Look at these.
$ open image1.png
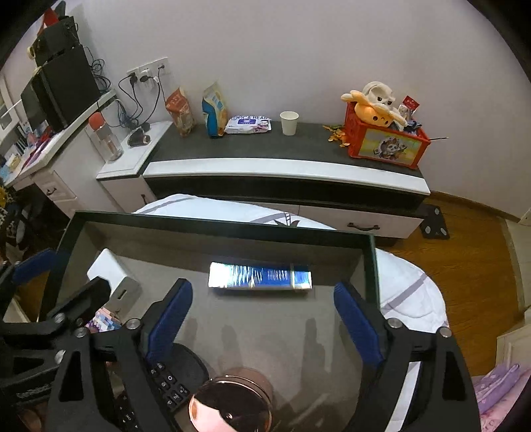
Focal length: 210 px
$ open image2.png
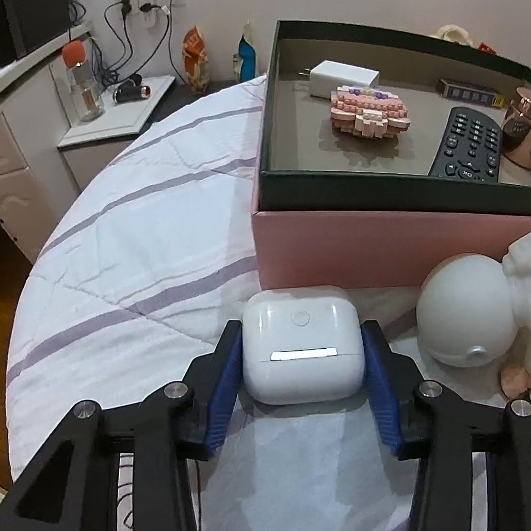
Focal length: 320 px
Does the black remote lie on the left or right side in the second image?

Right.

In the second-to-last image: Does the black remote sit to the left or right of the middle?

Left.

